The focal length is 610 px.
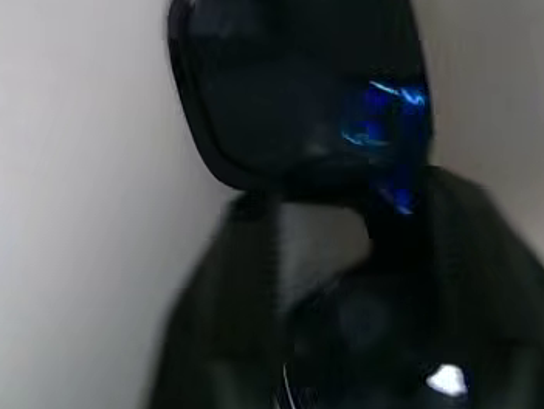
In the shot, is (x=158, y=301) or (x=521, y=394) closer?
(x=521, y=394)

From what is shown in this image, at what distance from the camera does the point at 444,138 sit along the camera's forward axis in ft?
0.48

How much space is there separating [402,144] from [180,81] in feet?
0.17

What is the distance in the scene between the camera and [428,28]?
143 millimetres

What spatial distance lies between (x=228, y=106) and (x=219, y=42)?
14 mm

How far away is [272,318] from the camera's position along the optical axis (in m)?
0.09

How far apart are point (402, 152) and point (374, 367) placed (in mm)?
48

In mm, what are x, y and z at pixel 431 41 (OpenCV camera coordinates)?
(39, -40, 144)

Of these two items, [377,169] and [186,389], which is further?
[377,169]

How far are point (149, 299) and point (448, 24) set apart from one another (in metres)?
0.10

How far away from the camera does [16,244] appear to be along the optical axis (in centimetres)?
15.5

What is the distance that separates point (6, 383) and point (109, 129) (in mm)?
69

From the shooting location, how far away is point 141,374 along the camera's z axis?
0.16m

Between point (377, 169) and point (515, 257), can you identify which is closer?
point (515, 257)

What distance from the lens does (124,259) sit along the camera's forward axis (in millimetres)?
154

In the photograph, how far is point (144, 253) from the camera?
154 mm

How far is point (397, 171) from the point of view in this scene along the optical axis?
12.7cm

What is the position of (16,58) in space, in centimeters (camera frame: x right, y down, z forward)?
(-6.2, -3.6, 15.0)

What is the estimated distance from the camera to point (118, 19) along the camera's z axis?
5.82 inches

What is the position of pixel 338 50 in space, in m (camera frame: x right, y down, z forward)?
(0.014, -0.032, 0.125)
